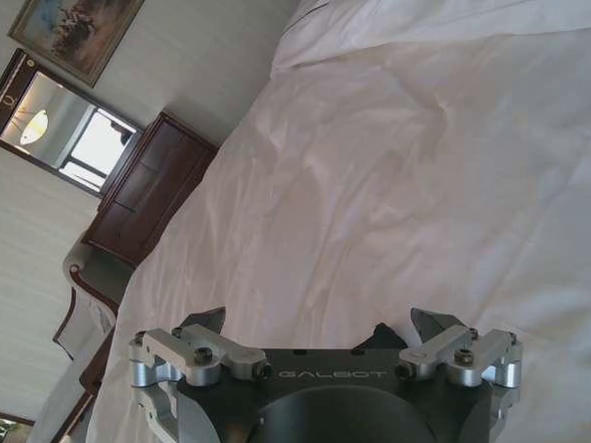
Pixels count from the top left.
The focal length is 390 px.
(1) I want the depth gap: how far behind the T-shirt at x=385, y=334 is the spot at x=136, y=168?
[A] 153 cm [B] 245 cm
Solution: B
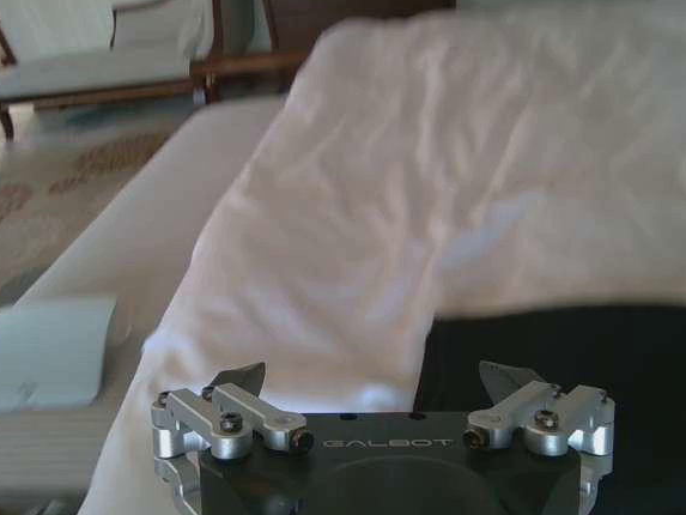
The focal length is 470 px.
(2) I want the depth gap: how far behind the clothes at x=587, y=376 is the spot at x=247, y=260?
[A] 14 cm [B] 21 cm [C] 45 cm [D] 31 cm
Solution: A
